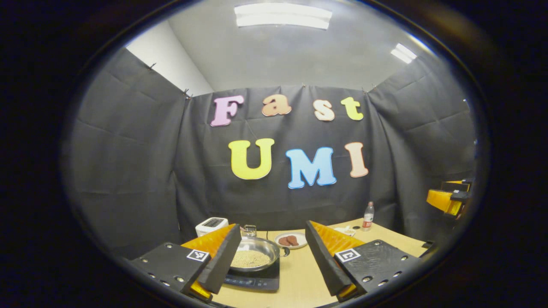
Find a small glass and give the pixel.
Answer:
(249, 230)

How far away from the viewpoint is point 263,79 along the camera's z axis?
7.433ft

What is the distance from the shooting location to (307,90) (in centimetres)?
119.2

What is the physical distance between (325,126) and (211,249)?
1158mm

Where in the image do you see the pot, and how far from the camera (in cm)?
[253, 255], 45.2 cm

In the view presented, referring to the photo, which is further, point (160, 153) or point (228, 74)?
point (228, 74)

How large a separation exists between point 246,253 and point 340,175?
0.871 meters

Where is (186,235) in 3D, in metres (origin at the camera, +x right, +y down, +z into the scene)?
(-0.719, 0.744, 0.769)

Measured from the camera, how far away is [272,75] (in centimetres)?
219.0

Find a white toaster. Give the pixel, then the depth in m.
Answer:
(211, 224), 0.623 m

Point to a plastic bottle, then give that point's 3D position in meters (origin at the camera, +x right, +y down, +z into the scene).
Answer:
[367, 216], at (0.564, 0.409, 0.605)

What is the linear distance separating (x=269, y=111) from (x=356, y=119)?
81.4cm

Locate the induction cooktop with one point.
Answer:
(253,280)

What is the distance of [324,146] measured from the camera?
1.020 m

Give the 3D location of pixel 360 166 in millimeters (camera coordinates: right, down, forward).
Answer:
(705, 91, 954)

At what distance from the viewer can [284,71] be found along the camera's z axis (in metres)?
2.086

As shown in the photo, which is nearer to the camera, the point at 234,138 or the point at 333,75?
the point at 234,138

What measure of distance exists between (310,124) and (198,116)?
1.005 metres

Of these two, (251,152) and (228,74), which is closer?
(251,152)

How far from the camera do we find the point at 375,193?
84.0cm

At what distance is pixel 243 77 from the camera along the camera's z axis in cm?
221.3

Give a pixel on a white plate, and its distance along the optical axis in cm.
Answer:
(301, 242), 64.8 cm

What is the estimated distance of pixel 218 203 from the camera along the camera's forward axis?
0.910 metres
